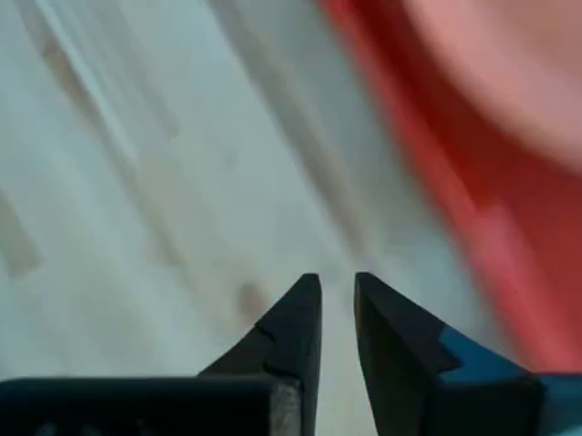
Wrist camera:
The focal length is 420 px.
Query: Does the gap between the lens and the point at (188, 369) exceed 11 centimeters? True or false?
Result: True.
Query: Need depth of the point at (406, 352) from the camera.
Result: 6.8 centimeters.
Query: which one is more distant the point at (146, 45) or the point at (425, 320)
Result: The point at (146, 45).
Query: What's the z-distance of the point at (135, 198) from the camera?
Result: 24.7 centimeters.
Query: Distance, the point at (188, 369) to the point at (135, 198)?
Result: 11.1 centimeters.
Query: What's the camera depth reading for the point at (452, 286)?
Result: 20.9 centimeters.
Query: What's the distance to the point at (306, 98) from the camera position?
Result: 21.1 centimeters.
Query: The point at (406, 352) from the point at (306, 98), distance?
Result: 16.6 centimeters.
